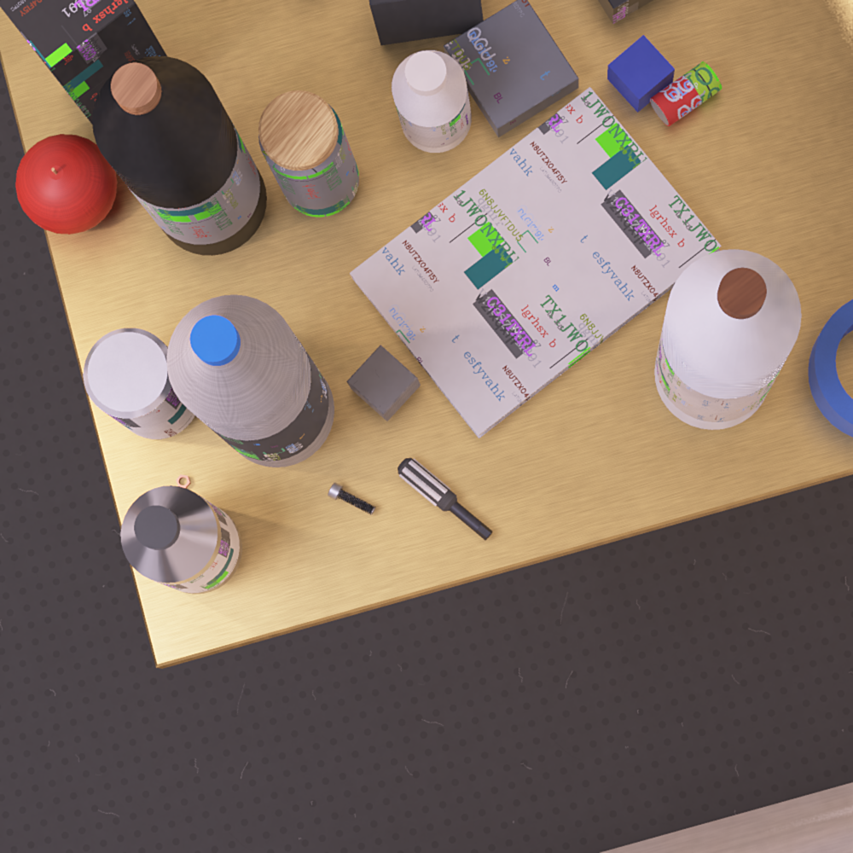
The picture puts the bottle seen at (725, 338) at a depth of 1.45 m.
In camera coordinates, the can seen at (135, 384) has a depth of 1.62 m.
In this photo, of the surface at (514, 29) and the surface at (31, 229), the more distant one is the surface at (31, 229).
Between the block seen at (384, 383) and the box seen at (512, 66), the distance is 0.26 m.
The z-distance from the camera to the box seen at (512, 66) is 1.74 m.
The depth of the surface at (79, 220) is 1.72 m.
The estimated distance from the can seen at (135, 384) to the bottle seen at (725, 338) is 0.44 m.
